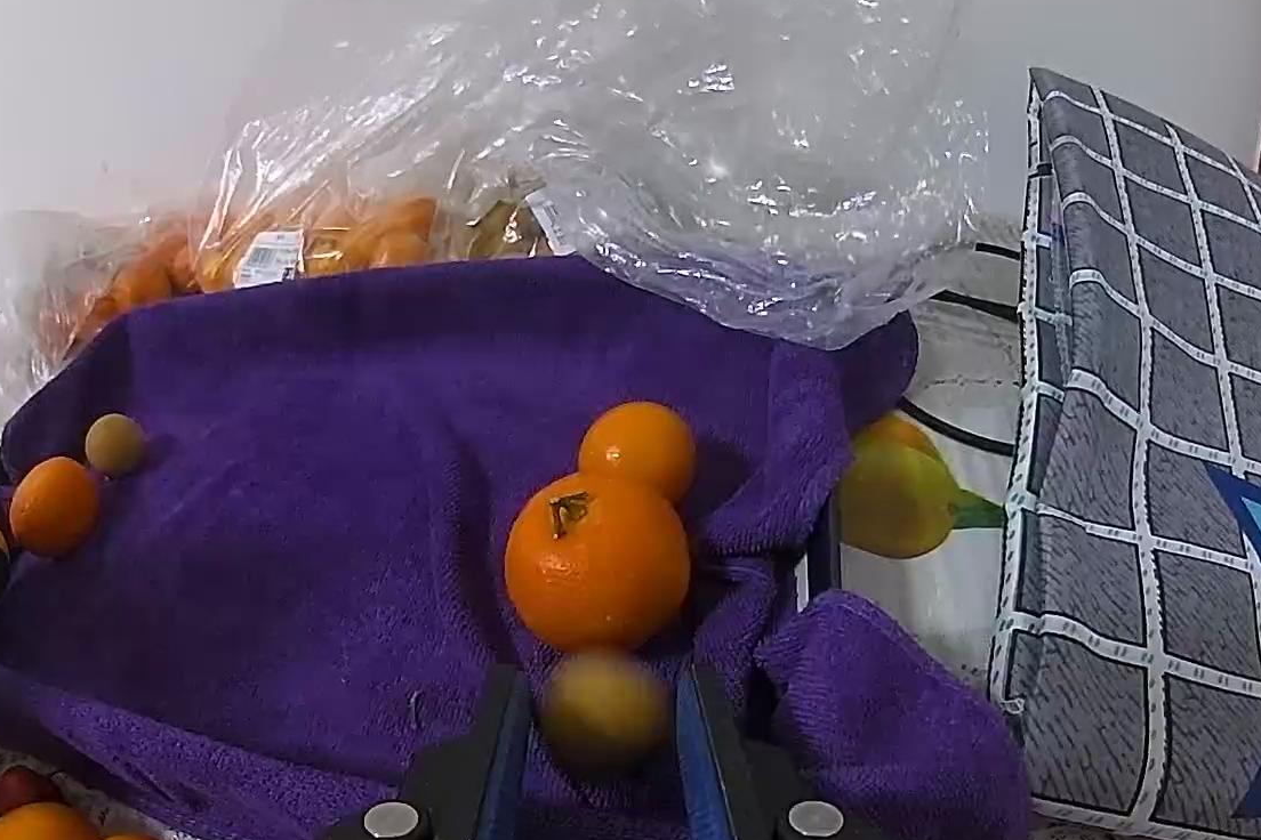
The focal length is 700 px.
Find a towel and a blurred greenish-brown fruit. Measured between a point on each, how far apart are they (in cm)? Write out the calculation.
Towel: at (314, 530), depth ≈ 20.7 cm
Blurred greenish-brown fruit: at (605, 711), depth ≈ 13.2 cm
Offset across the image ≈ 9.6 cm
Depth offset = 20.7 - 13.2 = 7.5 cm
Straight-line distance = √(offset across the image² + depth offset²) = √(9.6² + 7.5²) = 12.2 cm
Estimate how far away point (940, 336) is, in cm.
24.7
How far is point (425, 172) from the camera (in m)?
0.33
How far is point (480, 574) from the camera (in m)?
0.18
